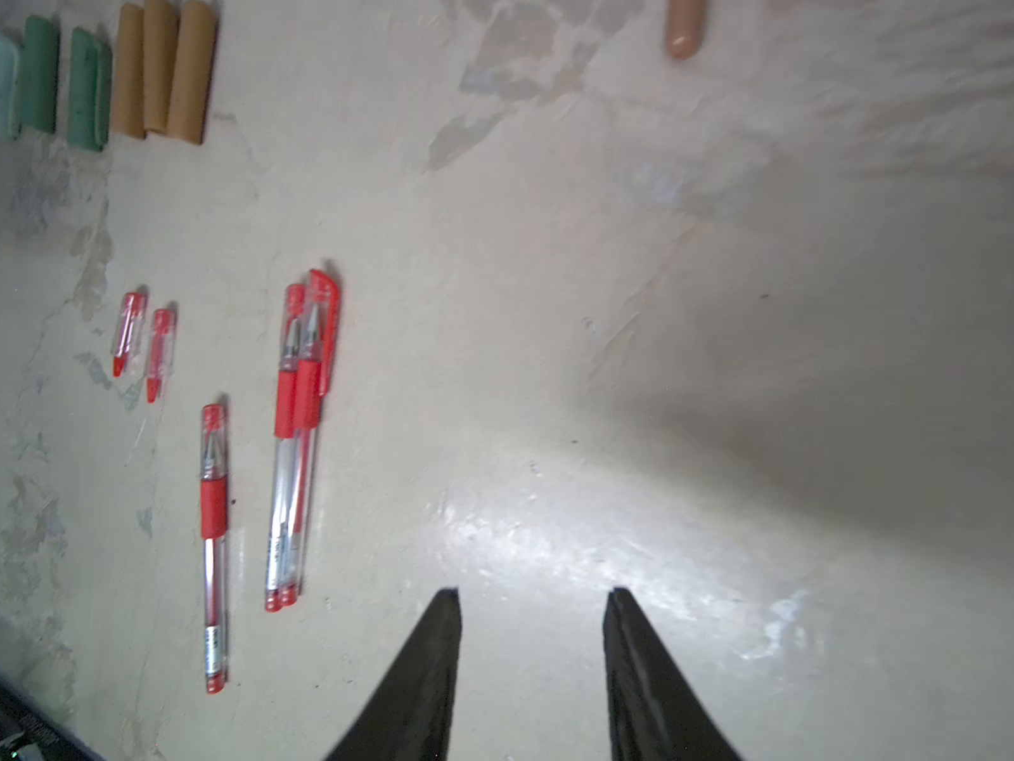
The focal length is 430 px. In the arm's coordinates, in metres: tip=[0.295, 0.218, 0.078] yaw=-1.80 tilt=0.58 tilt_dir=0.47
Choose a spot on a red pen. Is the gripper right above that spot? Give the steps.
Red pen: pixel (212, 413)
Going straight down, the gripper lands at: (598, 519)
Offset right in the image ≈ -0.196 m
Offset up in the image ≈ 0.028 m
Image right, in the arm's axes = (cos(yaw), sin(yaw)) = (cos(-1.80), sin(-1.80)) = (-0.227, -0.974)
Image up, in the arm's axes = (-sin(yaw), cos(yaw)) = (0.974, -0.227)
Move = offset right * image right + offset up * image up = -0.196 * (-0.227, -0.974) + 0.028 * (0.974, -0.227) = (0.072, 0.185) m
New position = tip + move = (0.295, 0.218) + (0.072, 0.185) = (0.367, 0.403) m
Length of the move = sqrt(0.072^2 + 0.185^2) = 0.199 m
Lined up (within 0.02 m)? 0.199 >= 0.02, so no
